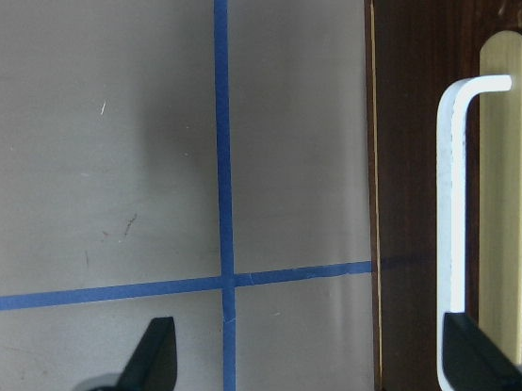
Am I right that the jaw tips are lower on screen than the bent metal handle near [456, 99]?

Yes.

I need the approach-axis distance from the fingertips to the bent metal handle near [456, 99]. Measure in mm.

48 mm.

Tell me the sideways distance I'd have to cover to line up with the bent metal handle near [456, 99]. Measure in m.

Right: 0.071 m.

